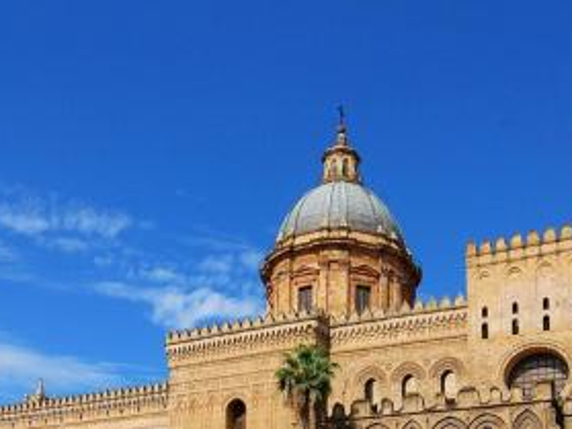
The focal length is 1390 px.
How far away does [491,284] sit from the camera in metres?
64.3

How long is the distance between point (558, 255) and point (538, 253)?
106 cm

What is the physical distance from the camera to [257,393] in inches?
2700

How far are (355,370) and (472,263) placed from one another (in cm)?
792

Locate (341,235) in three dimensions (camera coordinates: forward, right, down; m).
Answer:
(76.44, 3.04, 1.13)

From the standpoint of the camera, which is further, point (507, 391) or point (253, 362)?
point (253, 362)

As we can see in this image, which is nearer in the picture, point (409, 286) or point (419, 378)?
point (419, 378)

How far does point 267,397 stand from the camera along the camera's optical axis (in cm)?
6813

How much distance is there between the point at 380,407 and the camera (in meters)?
59.2

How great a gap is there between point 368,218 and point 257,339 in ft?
40.3

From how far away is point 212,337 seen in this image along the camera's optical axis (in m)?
71.5

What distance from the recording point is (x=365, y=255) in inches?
3032

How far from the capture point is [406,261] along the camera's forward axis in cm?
7950

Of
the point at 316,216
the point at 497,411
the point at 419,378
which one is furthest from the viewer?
the point at 316,216

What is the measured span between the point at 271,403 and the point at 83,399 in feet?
51.1

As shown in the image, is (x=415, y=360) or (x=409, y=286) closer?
(x=415, y=360)

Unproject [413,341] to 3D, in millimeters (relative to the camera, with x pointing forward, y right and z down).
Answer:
(66271, 6056, 6058)

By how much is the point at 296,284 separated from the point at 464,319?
14724 mm

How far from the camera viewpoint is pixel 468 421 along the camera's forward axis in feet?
184

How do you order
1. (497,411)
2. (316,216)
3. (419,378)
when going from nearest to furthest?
1. (497,411)
2. (419,378)
3. (316,216)

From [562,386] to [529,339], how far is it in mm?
2940

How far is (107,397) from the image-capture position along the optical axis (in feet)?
255

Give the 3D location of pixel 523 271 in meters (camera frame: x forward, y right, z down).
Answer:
(63.73, 10.92, 2.64)
